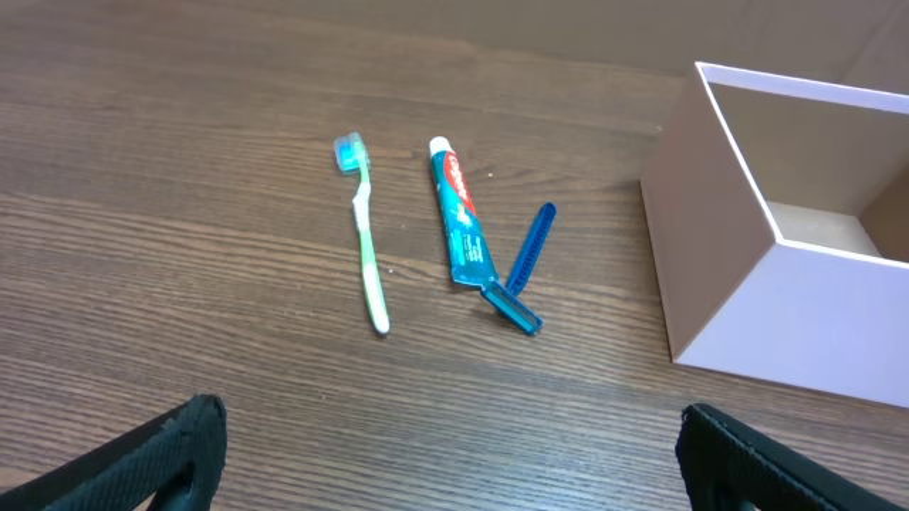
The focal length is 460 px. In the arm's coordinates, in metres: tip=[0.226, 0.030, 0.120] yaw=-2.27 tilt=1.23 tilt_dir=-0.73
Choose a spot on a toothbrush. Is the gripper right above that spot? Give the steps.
Toothbrush: at (365, 234)
Going straight down, the gripper lands: below the picture
Gap right in the picture ≈ -0.047 m
Gap up in the picture ≈ 0.184 m
Picture right, in the arm's axes = (cos(yaw), sin(yaw)) = (cos(-2.27), sin(-2.27)) = (-0.644, -0.765)
Picture up, in the arm's axes = (-sin(yaw), cos(yaw)) = (0.765, -0.644)
Move = gap right × picture right + gap up × picture up = -0.047 × (-0.644, -0.765) + 0.184 × (0.765, -0.644) = (0.171, -0.083) m
New position = tip + move = (0.226, 0.030) + (0.171, -0.083) = (0.397, -0.053) m
Distance to move = √(0.171² + (-0.083)²) = 0.190 m
Lined up (within 0.02 m)? 0.190 ≥ 0.02, so no
